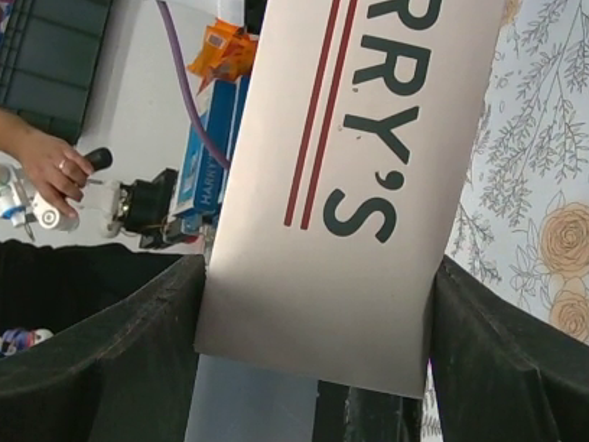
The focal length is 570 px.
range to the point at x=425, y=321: 13.2 centimetres
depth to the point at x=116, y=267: 111.2 centimetres
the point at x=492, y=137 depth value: 36.0 centimetres
